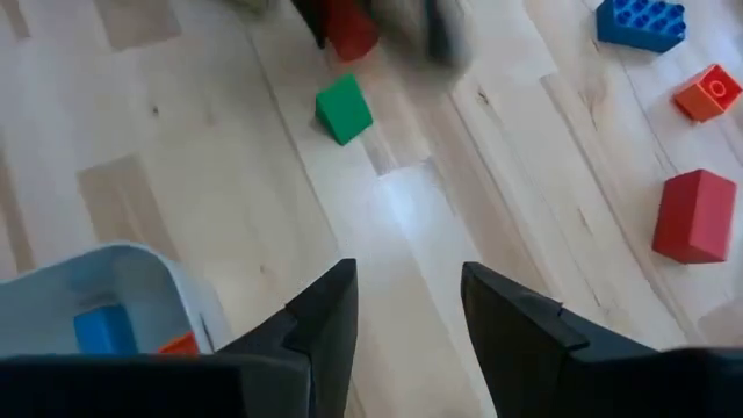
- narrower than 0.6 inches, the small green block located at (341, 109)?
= Nope.
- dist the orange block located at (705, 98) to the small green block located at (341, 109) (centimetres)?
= 28.6
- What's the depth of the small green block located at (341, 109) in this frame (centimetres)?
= 25.4
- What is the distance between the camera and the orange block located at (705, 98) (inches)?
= 11.6
